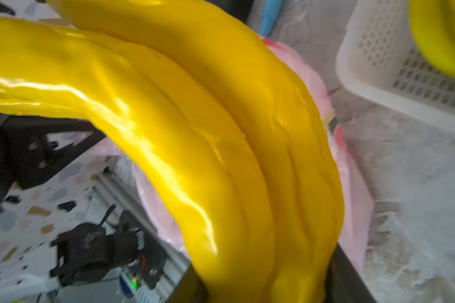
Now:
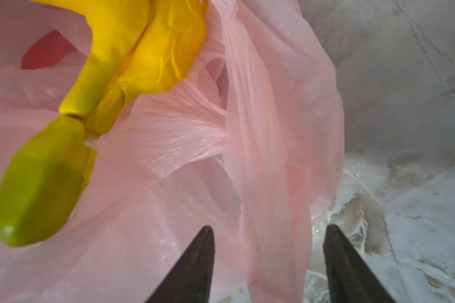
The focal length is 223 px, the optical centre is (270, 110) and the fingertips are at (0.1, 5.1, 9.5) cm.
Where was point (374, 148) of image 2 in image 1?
[451, 245]
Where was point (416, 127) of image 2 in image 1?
out of view
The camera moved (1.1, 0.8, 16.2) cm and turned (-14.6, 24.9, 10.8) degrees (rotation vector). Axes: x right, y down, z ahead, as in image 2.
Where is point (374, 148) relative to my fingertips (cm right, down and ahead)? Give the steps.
Same point in image 1: (451, 245)
Lens distortion: small
Corrected for the turn = (451, 245) rotated by (14.6, -24.9, -10.8) degrees = (329, 140)
Shift in x = 329 - 374 = -45 px
Pixels from centre = 329 - 270 = 59 px
Depth = (focal length * move right - pixels from centre * move ahead) / shift = (223 * 1.1 - 59 * 16.2) / (-45) = (245.3 - 955.8) / (-45) = -710.5 / (-45) = 15.8 cm
Right of the camera: about 7.4 cm
Down from the camera: about 2.5 cm
From the fingertips = (right, down, depth) - fingertips = (7.4, 2.5, 15.8) - (0.1, 5.1, 9.5) = (7.3, -2.6, 6.3) cm
Between the fingers? no
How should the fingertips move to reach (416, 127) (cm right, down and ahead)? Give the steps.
Same point in image 1: out of view, so can't triangulate
Depth by eye: about 16.3 cm
Right of the camera = (x - centre x) * depth / focal length = (416 - 270) * 16.3 / 223 = 10.7 cm
Down from the camera = (y - centre y) * depth / focal length = (127 - 110) * 16.3 / 223 = 1.2 cm
From the fingertips = (right, down, depth) - fingertips = (10.7, 1.2, 16.3) - (0.1, 5.1, 9.5) = (10.6, -3.9, 6.8) cm
Between the fingers? no
